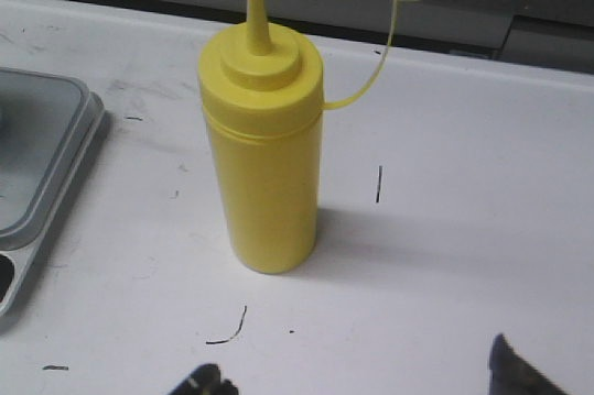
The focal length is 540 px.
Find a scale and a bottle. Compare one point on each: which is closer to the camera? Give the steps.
Scale: pixel (52, 114), depth ≈ 39.4 cm
Bottle: pixel (260, 70), depth ≈ 24.8 cm
Depths: 24.8 < 39.4
Closer: bottle
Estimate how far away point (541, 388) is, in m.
0.10
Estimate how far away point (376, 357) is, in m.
0.36
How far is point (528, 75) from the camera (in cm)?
51.0
